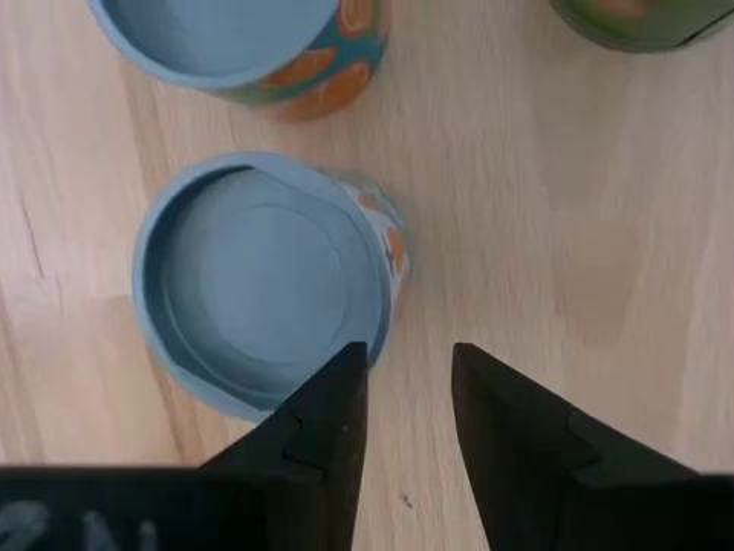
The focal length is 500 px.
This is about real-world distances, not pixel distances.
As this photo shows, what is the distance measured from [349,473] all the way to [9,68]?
260 mm

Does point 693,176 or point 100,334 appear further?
point 100,334

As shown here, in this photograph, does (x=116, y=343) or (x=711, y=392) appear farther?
(x=116, y=343)

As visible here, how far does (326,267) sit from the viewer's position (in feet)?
0.399

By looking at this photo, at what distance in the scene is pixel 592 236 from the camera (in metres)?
0.158

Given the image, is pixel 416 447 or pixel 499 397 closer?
pixel 499 397

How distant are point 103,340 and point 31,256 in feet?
0.182

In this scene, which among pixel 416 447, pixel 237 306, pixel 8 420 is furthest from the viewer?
pixel 8 420

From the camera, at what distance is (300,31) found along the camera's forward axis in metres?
0.113

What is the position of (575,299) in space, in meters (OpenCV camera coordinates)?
(0.068, 0.008, 0.162)

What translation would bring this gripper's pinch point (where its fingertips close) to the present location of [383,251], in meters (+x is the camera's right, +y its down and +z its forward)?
(-0.006, -0.024, 0.008)

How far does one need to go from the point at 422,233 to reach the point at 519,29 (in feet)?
0.226

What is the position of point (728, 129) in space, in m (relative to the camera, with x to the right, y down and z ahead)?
(0.107, -0.043, 0.147)

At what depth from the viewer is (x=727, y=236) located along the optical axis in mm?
151

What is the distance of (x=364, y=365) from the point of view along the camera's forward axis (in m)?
0.089

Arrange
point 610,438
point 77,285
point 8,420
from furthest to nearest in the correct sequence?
point 8,420
point 77,285
point 610,438

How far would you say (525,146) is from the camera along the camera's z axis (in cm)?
15.7

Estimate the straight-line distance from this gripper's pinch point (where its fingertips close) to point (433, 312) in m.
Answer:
0.063

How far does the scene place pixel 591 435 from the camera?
0.210 ft

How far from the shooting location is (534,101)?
154 millimetres

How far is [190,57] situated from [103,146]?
0.136 metres

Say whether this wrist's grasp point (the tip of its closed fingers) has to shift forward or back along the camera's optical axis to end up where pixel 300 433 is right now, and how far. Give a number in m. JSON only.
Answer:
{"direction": "back", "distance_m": 0.046}

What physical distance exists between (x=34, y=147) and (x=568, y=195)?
23.9 centimetres

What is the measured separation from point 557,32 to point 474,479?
0.433 feet

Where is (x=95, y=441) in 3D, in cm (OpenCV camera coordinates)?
(-14.3, 8.7, 25.8)

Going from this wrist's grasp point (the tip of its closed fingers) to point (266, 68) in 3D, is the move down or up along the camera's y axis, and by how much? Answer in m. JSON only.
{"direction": "up", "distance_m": 0.065}

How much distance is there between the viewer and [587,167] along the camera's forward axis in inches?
6.10
